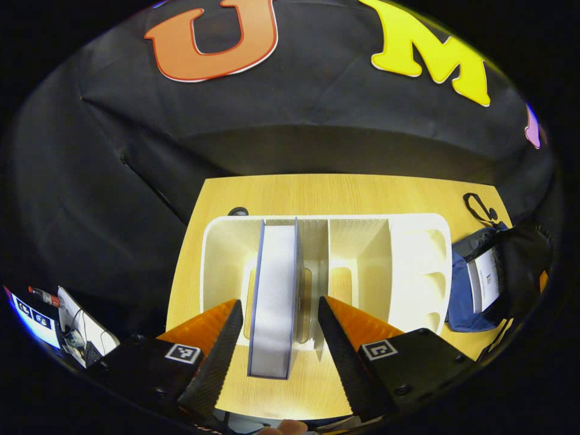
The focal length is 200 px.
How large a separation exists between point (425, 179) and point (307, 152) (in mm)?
404

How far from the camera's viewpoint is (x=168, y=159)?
0.480 meters

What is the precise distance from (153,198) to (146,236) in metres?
0.170

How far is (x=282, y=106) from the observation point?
337 millimetres

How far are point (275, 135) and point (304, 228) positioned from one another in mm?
280

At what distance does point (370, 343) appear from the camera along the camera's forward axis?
0.067 m

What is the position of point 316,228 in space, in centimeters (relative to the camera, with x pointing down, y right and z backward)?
(1.6, 3.6, -25.3)

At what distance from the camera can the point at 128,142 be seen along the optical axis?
0.370 m

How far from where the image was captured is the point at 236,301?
13.5cm

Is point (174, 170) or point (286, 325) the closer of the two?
point (286, 325)

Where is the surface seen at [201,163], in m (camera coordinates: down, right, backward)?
(-0.182, -0.257, -0.505)

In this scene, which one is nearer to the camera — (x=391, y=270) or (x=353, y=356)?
(x=353, y=356)

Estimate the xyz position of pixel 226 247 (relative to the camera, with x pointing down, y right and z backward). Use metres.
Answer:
(0.054, -0.101, -0.291)

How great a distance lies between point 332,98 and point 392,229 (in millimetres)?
307

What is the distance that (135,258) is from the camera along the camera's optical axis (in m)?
0.547

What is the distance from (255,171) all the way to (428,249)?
0.468m

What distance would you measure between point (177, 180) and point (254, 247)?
0.446 metres

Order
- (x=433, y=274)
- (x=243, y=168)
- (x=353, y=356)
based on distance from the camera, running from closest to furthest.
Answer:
(x=353, y=356) → (x=433, y=274) → (x=243, y=168)

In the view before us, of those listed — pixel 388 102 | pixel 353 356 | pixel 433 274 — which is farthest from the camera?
pixel 388 102

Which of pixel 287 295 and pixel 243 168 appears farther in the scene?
pixel 243 168

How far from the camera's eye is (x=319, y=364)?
260 mm

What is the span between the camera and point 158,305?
0.677 m

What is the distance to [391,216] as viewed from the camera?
22.9 centimetres
